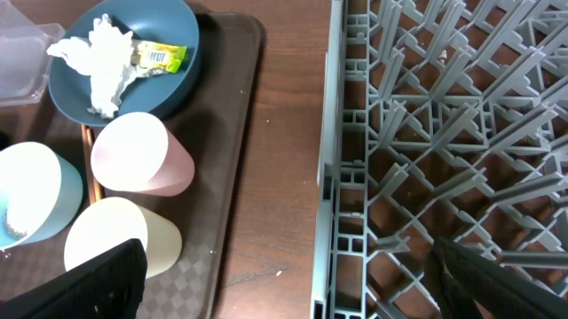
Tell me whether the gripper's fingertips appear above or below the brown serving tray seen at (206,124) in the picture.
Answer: below
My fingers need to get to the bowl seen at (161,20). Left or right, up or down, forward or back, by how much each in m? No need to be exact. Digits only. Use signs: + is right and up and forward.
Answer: (-0.17, +0.08, +0.36)
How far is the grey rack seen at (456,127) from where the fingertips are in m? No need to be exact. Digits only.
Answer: 0.22
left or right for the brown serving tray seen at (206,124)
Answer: left
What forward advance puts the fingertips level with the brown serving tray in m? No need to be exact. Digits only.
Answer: 0.27
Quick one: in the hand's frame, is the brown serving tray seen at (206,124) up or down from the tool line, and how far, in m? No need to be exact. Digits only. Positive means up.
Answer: -0.04
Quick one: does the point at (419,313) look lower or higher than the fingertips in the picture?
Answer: lower
